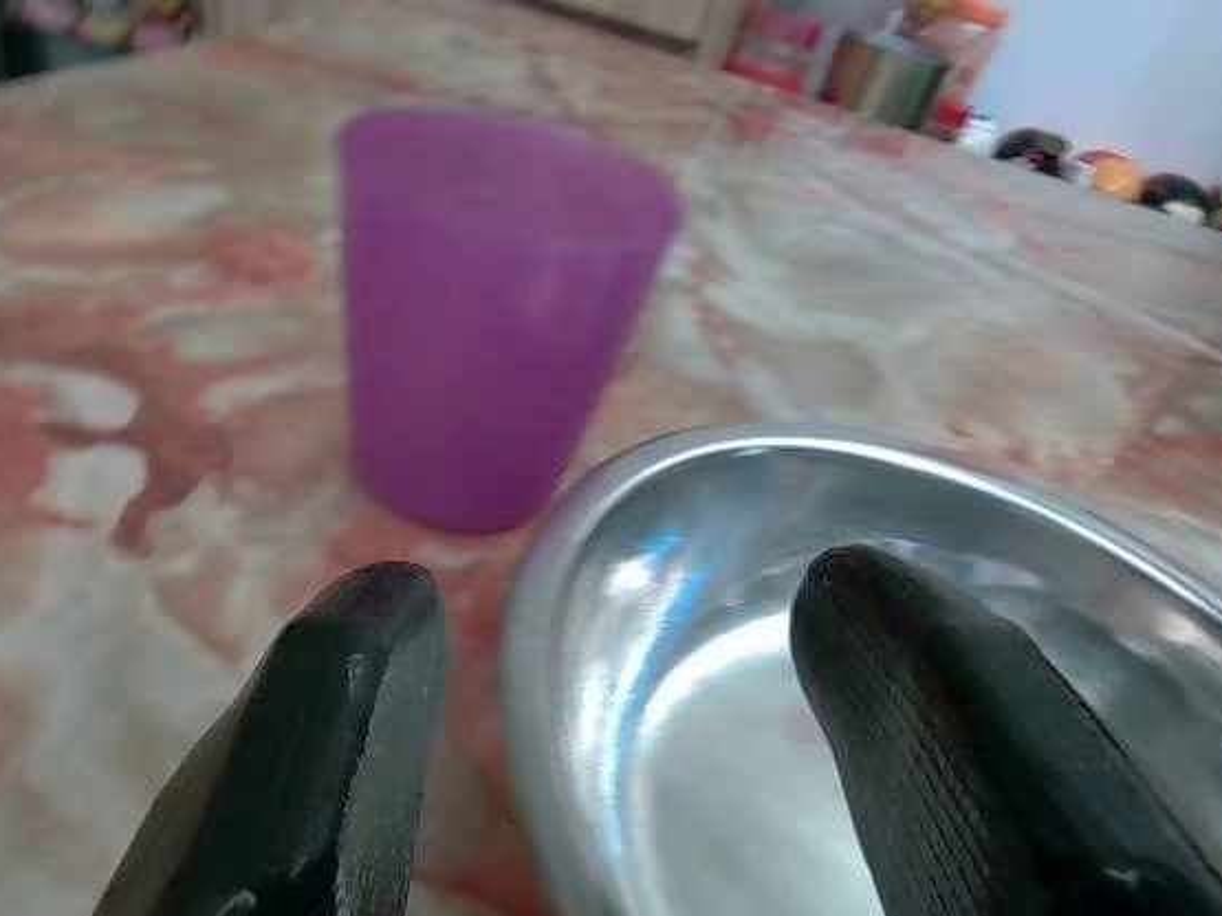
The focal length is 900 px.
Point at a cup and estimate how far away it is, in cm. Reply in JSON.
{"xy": [496, 307], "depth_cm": 15.6}
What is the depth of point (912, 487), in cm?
19.6
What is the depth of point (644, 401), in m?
0.276
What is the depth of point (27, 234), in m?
0.272
